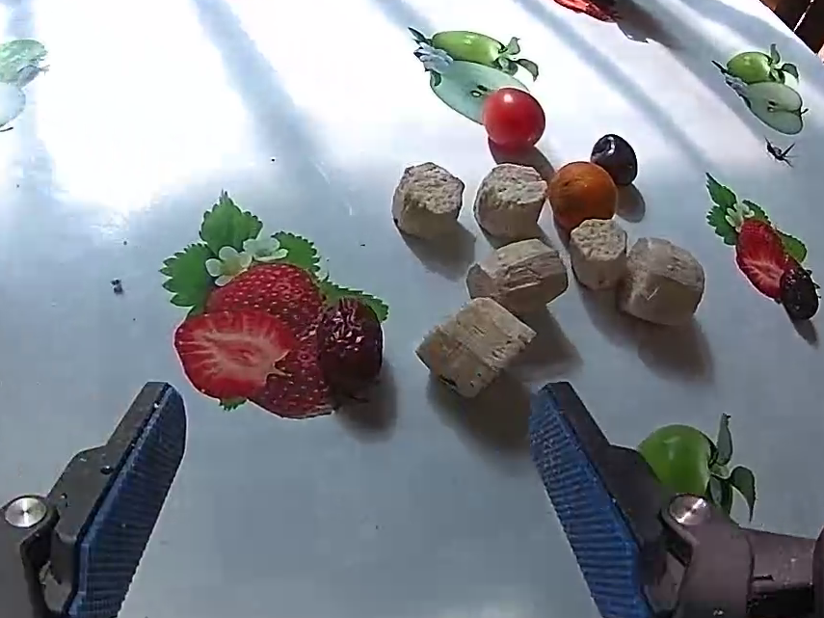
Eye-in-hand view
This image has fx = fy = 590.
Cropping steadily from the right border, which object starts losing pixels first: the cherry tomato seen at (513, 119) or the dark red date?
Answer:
the cherry tomato
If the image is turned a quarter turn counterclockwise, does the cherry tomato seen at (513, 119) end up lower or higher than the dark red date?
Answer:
higher
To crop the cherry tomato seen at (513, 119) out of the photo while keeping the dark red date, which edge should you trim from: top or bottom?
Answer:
top
